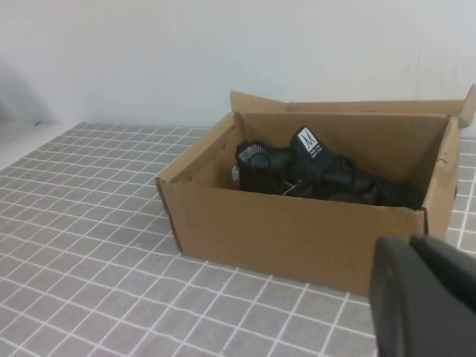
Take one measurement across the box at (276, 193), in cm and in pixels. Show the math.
Physical span ≈ 36.4 cm
Opposite edges: (161, 197), (455, 189)
Span in pixels = √((455 − 161)² + (197 − 189)²) = 294 px
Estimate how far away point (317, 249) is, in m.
0.494
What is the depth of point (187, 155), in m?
0.620
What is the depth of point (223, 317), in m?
0.513
